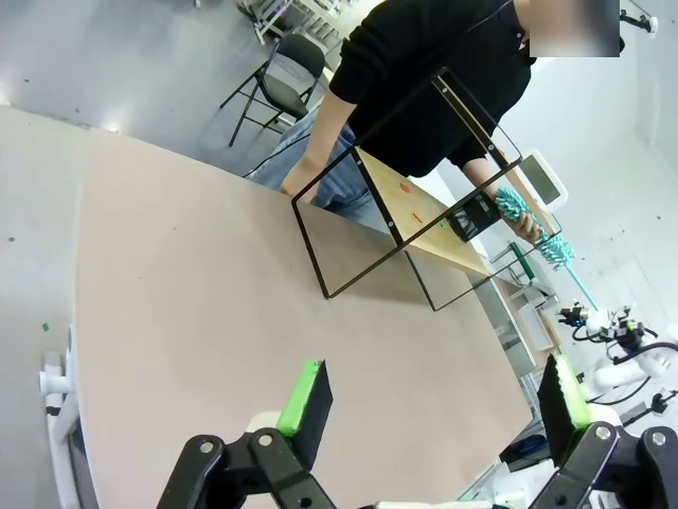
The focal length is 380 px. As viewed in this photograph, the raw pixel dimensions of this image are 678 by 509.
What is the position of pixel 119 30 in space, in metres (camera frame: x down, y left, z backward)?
(-1.410, 1.347, -1.776)

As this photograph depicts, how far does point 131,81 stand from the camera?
164.5 centimetres

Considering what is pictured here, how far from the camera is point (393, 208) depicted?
0.575 metres

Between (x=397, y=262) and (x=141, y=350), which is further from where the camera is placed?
(x=397, y=262)

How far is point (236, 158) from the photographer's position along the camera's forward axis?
1957 mm

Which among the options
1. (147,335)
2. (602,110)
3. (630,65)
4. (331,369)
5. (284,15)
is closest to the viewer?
(147,335)

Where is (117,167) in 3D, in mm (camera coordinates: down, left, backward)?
(-120, 285, -427)

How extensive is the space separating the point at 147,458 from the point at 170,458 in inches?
0.85

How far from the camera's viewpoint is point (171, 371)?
13.41 inches

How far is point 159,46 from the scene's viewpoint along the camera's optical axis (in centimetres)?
201.5

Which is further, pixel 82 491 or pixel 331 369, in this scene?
pixel 82 491

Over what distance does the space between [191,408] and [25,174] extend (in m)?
1.292

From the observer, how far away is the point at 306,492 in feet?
0.234

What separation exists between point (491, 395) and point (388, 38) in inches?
33.38

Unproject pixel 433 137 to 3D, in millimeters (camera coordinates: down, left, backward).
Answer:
(-261, -201, -771)

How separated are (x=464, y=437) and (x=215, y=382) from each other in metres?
0.540

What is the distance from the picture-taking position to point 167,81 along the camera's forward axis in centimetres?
187.0

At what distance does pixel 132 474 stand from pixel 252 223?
1.334 feet

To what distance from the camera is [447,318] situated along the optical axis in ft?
3.129

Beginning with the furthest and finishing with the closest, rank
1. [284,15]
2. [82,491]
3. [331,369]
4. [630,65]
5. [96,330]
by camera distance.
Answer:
1. [284,15]
2. [630,65]
3. [82,491]
4. [331,369]
5. [96,330]

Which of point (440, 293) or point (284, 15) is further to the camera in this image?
point (284, 15)

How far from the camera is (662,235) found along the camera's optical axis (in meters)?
2.503

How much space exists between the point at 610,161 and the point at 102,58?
4.090m
